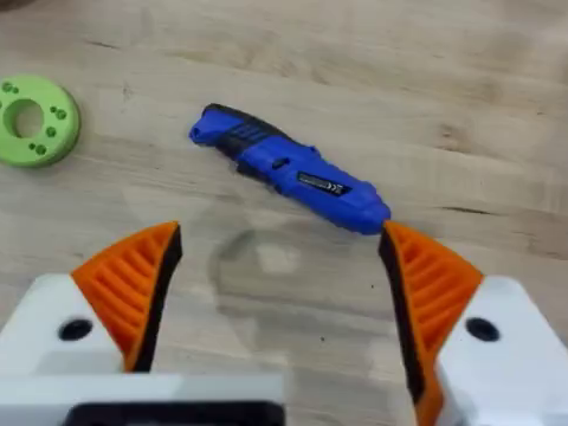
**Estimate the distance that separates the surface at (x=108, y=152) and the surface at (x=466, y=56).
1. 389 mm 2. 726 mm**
1

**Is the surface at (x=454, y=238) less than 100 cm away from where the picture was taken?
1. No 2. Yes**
2

